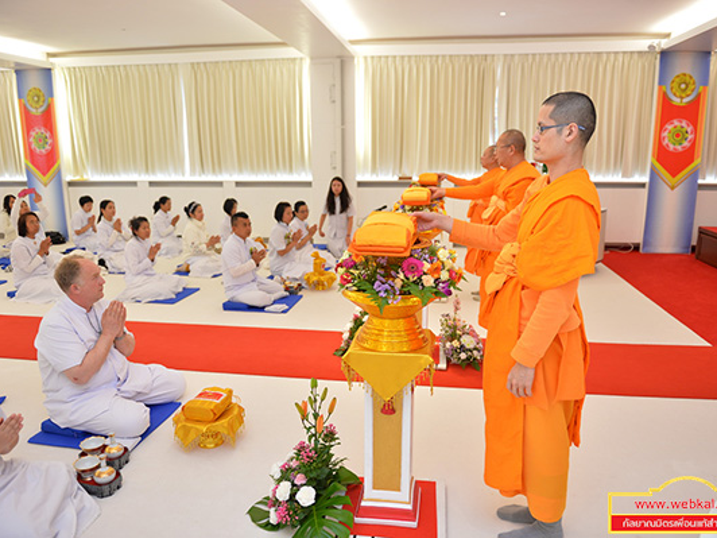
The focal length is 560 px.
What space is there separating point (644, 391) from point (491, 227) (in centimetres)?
223

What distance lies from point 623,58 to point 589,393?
6905mm

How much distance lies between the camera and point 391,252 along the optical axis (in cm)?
210

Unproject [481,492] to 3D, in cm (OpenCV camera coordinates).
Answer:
(62, 112, 278)

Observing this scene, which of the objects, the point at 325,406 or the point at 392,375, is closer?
the point at 392,375

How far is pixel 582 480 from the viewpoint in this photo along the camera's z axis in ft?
9.46

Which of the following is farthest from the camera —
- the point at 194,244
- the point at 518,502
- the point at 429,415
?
the point at 194,244

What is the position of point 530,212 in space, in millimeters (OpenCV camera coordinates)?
(666, -219, 2159)

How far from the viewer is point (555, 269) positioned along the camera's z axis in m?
1.99

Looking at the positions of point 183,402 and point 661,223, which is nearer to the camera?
point 183,402

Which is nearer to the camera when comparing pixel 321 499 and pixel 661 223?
pixel 321 499

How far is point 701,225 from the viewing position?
897 centimetres

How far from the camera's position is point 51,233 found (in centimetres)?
1026

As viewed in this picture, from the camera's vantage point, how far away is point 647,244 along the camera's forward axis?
901 cm

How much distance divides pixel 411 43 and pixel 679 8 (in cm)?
388

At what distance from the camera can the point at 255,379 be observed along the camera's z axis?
4.19m

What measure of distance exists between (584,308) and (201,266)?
4901mm

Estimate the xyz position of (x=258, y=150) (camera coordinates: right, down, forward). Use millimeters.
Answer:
(-1809, -2141, 10150)

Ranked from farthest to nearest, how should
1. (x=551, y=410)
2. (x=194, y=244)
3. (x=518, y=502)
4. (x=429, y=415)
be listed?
(x=194, y=244)
(x=429, y=415)
(x=518, y=502)
(x=551, y=410)

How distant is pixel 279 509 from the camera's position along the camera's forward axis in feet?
7.92

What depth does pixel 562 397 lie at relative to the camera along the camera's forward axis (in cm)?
216

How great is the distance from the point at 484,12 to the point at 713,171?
4763 mm

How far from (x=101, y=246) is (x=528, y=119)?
701 centimetres
